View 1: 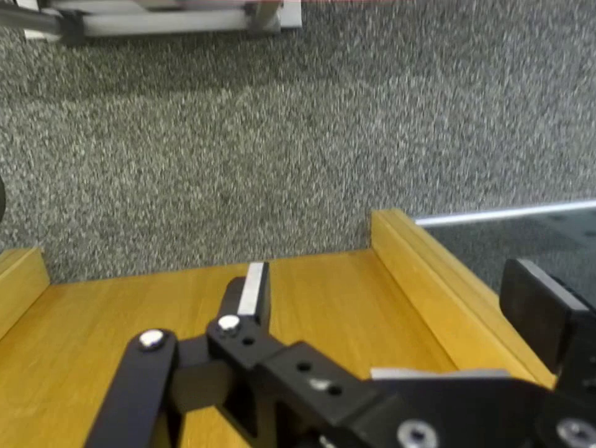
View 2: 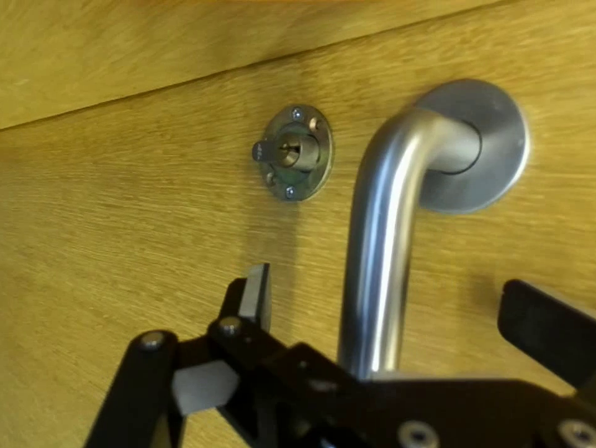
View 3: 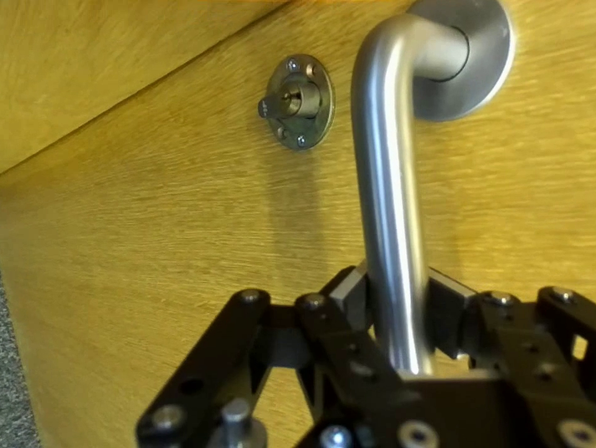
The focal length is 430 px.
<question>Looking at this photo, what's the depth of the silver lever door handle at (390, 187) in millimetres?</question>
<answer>127 millimeters from the camera.</answer>
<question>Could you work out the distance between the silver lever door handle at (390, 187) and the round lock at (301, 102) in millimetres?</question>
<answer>About 91 millimeters.</answer>
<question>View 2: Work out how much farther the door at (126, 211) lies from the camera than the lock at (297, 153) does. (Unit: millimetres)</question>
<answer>136 millimeters farther.</answer>
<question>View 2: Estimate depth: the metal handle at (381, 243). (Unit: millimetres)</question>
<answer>Somewhere near 116 millimeters.</answer>
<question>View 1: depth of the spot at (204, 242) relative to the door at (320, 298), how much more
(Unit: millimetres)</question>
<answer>Roughly 188 millimeters.</answer>
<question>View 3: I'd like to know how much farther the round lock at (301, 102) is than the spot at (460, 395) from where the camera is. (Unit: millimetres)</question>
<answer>About 115 millimeters.</answer>
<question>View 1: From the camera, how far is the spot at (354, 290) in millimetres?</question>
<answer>Estimated at 1016 millimeters.</answer>
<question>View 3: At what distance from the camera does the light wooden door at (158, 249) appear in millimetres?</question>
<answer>The light wooden door at (158, 249) sits about 364 millimeters away.</answer>
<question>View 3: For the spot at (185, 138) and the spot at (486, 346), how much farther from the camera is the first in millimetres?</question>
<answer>It's 194 millimeters farther away.</answer>
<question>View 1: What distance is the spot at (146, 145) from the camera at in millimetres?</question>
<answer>About 1076 millimeters.</answer>
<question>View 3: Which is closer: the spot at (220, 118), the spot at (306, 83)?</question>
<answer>Closer: the spot at (306, 83)</answer>
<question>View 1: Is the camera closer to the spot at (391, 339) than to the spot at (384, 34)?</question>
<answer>Yep</answer>
